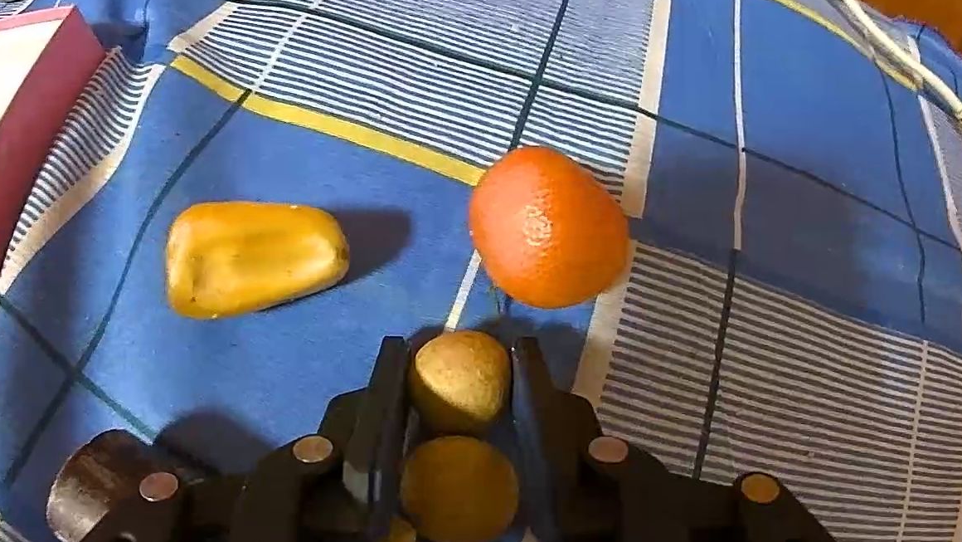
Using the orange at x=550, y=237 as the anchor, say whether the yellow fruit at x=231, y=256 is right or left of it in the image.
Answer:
left
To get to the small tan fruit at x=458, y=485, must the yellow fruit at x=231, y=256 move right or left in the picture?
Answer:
right
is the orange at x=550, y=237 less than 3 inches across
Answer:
yes
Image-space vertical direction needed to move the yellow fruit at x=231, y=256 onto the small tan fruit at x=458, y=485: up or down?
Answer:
down
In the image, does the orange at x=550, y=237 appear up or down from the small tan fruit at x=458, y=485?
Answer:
up
